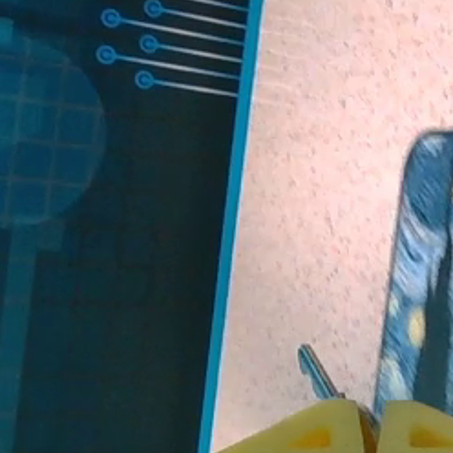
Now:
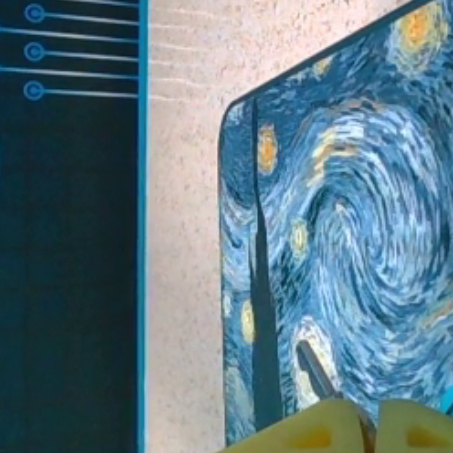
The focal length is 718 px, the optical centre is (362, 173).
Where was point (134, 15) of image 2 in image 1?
[242, 19]
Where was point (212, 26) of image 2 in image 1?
[338, 34]
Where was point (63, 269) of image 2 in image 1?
[151, 251]
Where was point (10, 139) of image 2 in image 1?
[117, 123]
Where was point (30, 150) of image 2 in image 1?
[134, 135]
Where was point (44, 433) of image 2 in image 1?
[116, 406]
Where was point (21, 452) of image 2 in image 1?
[93, 421]
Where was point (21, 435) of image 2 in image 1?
[94, 405]
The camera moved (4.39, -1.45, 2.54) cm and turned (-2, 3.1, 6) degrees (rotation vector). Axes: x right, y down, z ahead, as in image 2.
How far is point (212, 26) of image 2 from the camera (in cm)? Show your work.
In image 1: (338, 34)
Lens distortion: small
Without the rotation = (338, 34) rotated by (2, -3.1, -6) degrees = (283, 13)
Parallax in x = 283 - 212 = 71 px
Pixels from centre = 283 - 362 = -79 px
Depth = (focal length * move right - pixels from centre * move ahead) / parallax = (718 * 4.39 - (-79) * 2.54) / 71 = (3152.02 - (-200.66)) / 71 = 3352.68 / 71 = 47.2 cm
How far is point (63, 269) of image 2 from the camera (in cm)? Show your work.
In image 1: (151, 251)
Lens distortion: small
Without the rotation = (151, 251) rotated by (2, -3.1, -6) degrees = (117, 251)
Parallax in x = 117 - 63 = 54 px
Pixels from centre = 117 - 362 = -245 px
Depth = (focal length * move right - pixels from centre * move ahead) / parallax = (718 * 4.39 - (-245) * 2.54) / 54 = (3152.02 - (-622.3)) / 54 = 3774.32 / 54 = 69.9 cm
